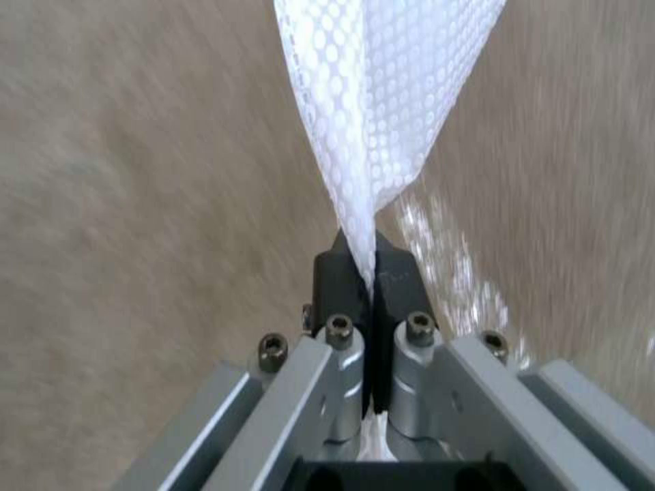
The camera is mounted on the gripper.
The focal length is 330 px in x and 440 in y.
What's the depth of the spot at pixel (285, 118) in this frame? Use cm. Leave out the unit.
35.5
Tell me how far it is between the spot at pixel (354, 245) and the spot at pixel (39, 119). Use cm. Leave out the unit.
45.7
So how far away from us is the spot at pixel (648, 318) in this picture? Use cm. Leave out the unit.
28.9
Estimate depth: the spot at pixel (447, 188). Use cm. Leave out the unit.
32.5
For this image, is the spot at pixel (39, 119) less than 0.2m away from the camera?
No.
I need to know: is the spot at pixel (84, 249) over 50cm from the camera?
No.
